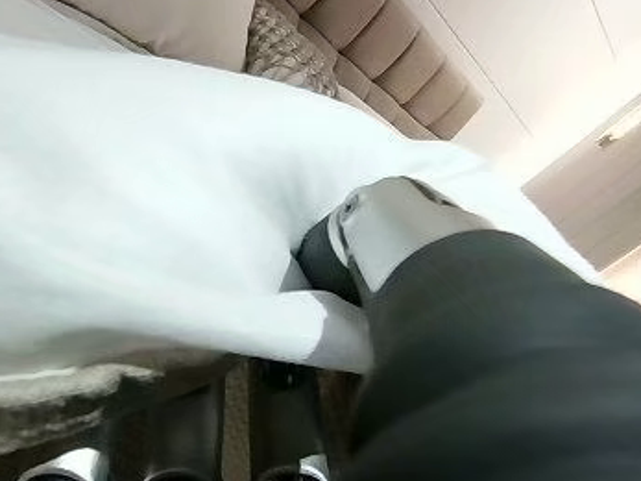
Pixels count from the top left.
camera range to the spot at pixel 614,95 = 263.5 centimetres.
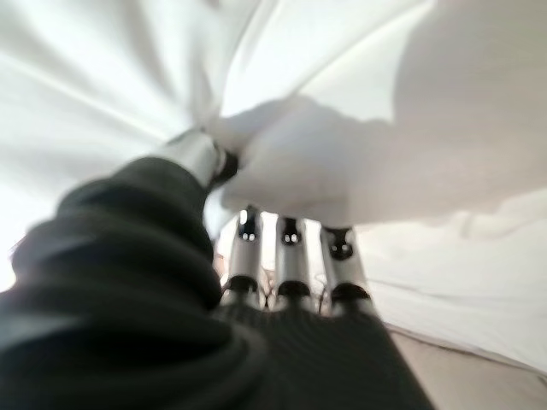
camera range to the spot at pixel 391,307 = 62.9 centimetres.
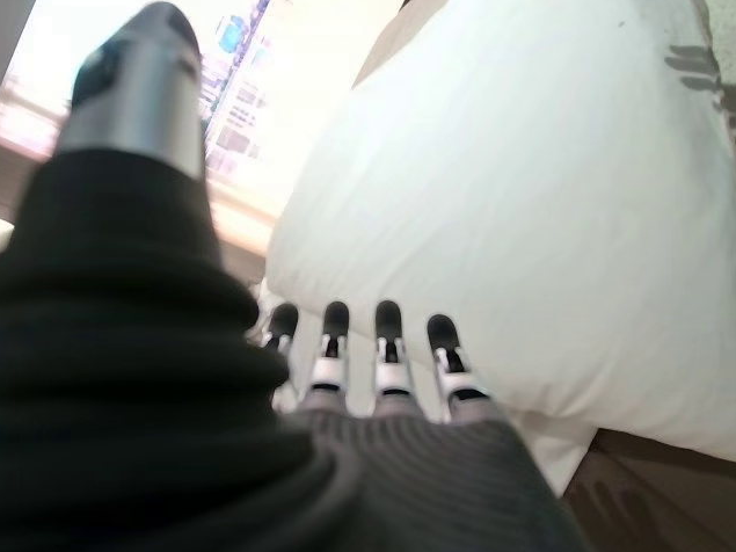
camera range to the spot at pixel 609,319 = 33.0 centimetres.
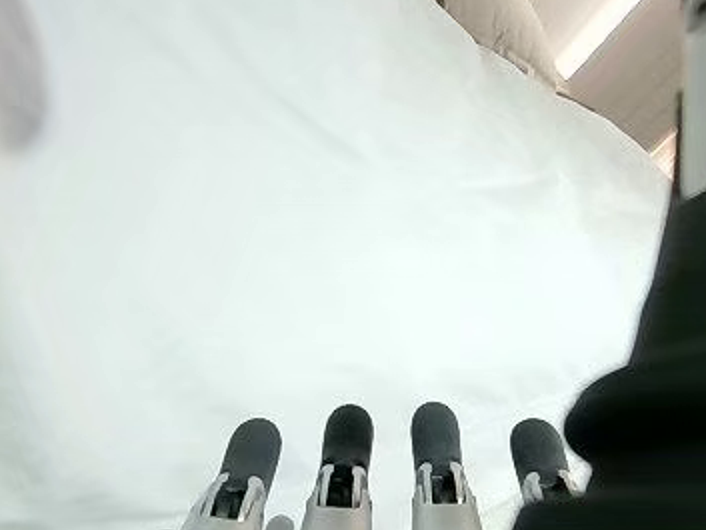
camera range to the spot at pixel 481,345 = 38.0 centimetres.
